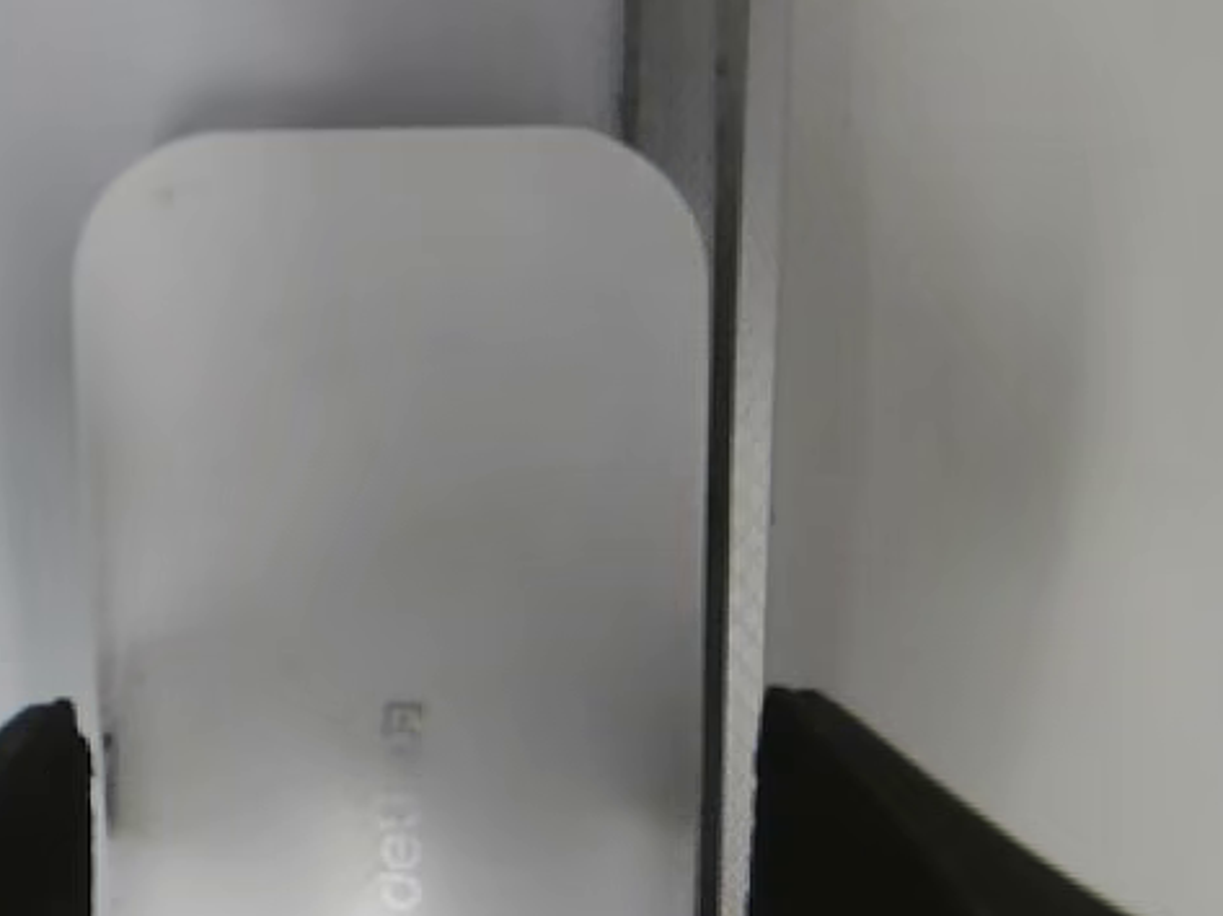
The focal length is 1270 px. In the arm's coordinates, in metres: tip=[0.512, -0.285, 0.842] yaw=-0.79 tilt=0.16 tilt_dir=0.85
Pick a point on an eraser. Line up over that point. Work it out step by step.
Eraser: at (399, 648)
Spot straight below the gripper: (414, 726)
Offset right in the picture ≈ -0.001 m
Offset up in the picture ≈ 0.008 m
Picture right, in the arm's axes = (cos(yaw), sin(yaw)) = (cos(-0.79), sin(-0.79)) = (0.704, -0.710)
Picture up, in the arm's axes = (-sin(yaw), cos(yaw)) = (0.710, 0.704)
Move = offset right × picture right + offset up × picture up = -0.001 × (0.704, -0.710) + 0.008 × (0.710, 0.704) = (0.005, 0.006) m
Goal = tip + move = (0.512, -0.285) + (0.005, 0.006) = (0.517, -0.279) m
Distance to move = √(0.005² + 0.006²) = 0.008 m
Lined up before the move (within 0.02 m)? 0.008 < 0.02, so yes
